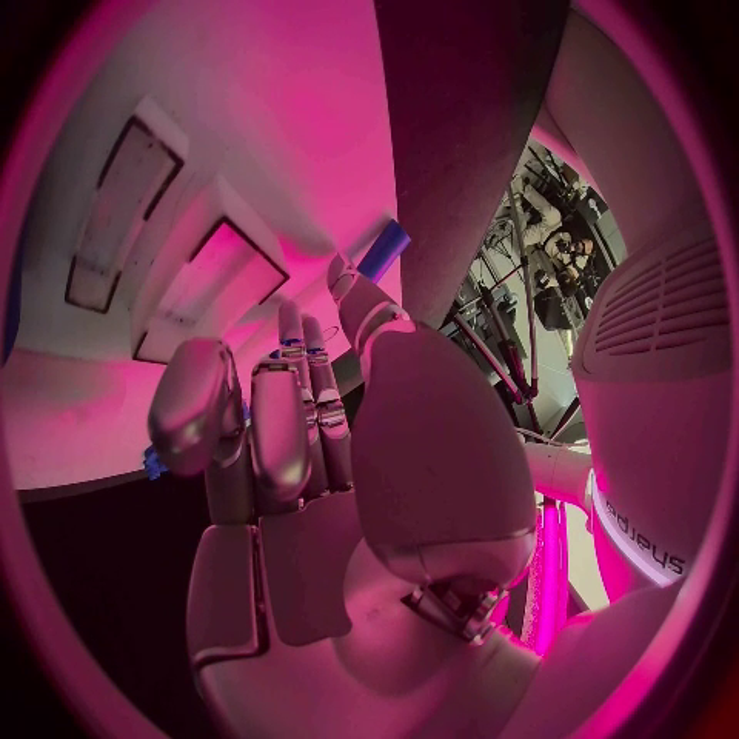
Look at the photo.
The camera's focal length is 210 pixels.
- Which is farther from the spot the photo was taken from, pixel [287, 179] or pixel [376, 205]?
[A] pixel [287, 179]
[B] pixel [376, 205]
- B
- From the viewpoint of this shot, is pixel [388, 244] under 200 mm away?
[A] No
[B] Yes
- B
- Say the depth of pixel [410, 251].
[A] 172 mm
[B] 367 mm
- A
